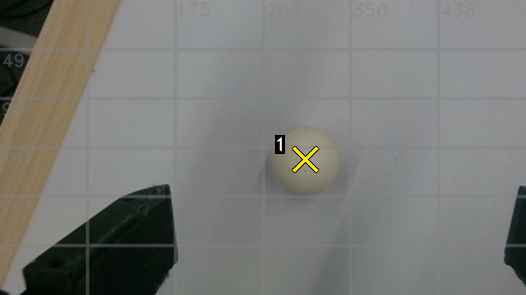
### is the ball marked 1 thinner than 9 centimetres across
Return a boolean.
true

